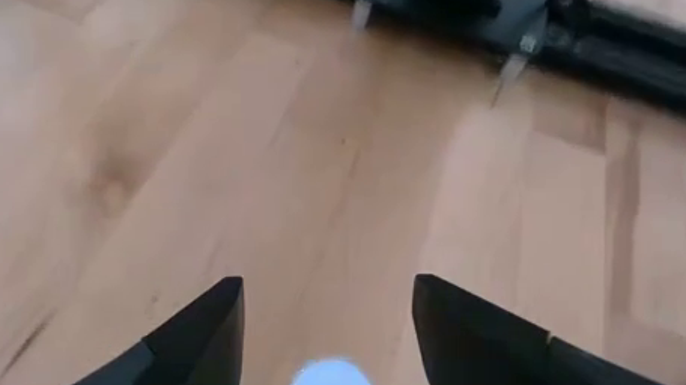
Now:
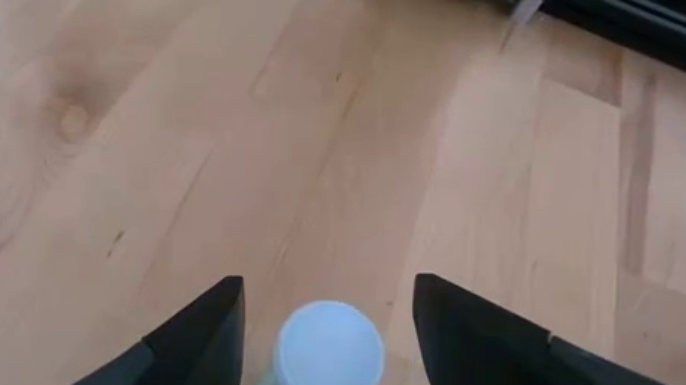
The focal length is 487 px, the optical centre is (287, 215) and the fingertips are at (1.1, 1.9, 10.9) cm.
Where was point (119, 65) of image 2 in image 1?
[150, 142]
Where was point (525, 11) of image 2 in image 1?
[513, 69]
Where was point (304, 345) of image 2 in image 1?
out of view
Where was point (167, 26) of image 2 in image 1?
[190, 104]
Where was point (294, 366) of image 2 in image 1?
out of view
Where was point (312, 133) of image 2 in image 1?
[320, 196]
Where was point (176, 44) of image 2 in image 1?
[198, 120]
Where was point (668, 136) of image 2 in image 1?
[654, 178]
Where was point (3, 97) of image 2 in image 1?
[54, 178]
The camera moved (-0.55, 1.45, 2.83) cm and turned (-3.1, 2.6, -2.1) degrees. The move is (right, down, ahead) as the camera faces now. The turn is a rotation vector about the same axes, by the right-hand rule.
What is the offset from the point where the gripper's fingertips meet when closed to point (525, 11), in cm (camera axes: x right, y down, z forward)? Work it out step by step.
Match in image 1: (513, 69)
Lens distortion: small
Corrected for the turn = (513, 69) rotated by (3.1, -2.6, 2.1) degrees = (496, 51)
Disparity in y = 51 - 11 = 40 px
Pixels from centre = 51 - 215 = -164 px
Depth = (focal length * move down - pixels from centre * move ahead) / disparity = (487 * 1.45 - (-164) * 2.83) / 40 = (706.15 - (-464.12)) / 40 = 1170.27 / 40 = 29.3 cm
Right of the camera ~ 14.5 cm
Down from the camera ~ -12.4 cm
From the fingertips = (right, down, depth) - fingertips = (14.5, -12.4, 29.3) - (1.1, 1.9, 10.9) = (13.4, -14.3, 18.4) cm
Between the fingers? no
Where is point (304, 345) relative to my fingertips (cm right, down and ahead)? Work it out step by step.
Match in image 1: out of view, so can't triangulate
Depth by eye ~ 11.5 cm
Right of the camera = (x - centre x) * depth / focal length = (304 - 287) * 11.5 / 487 = 0.4 cm
Down from the camera = (y - centre y) * depth / focal length = (345 - 215) * 11.5 / 487 = 3.1 cm
From the fingertips = (right, down, depth) - fingertips = (0.4, 3.1, 11.5) - (1.1, 1.9, 10.9) = (-0.7, 1.2, 0.6) cm
Between the fingers? maybe
